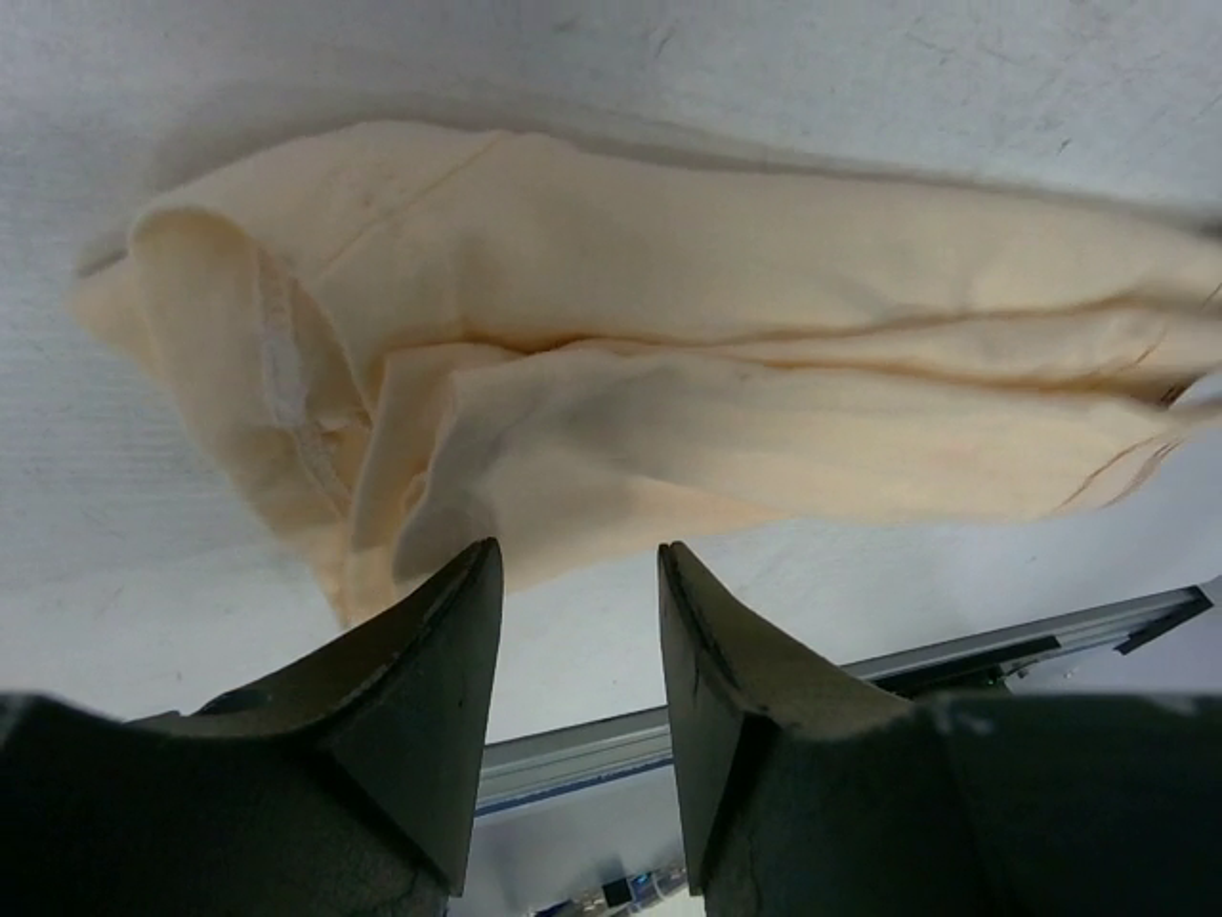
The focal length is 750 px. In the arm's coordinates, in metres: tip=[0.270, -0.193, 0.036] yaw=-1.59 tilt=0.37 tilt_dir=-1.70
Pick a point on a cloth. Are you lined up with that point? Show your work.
Cloth: pixel (434, 339)
Going straight down, the gripper lands at: (545, 461)
Offset right in the picture ≈ -0.017 m
Offset up in the picture ≈ 0.046 m
Picture right, in the arm's axes = (cos(yaw), sin(yaw)) = (cos(-1.59), sin(-1.59)) = (-0.019, -1.000)
Picture up, in the arm's axes = (-sin(yaw), cos(yaw)) = (1.000, -0.019)
Move = offset right · picture right + offset up · picture up = -0.017 · (-0.019, -1.000) + 0.046 · (1.000, -0.019) = (0.046, 0.016) m
Target = tip + move = (0.270, -0.193) + (0.046, 0.016) = (0.316, -0.177) m
Distance to move = √(0.046² + 0.016²) = 0.049 m
Lined up (within 0.02 m)? 0.049 ≥ 0.02, so no
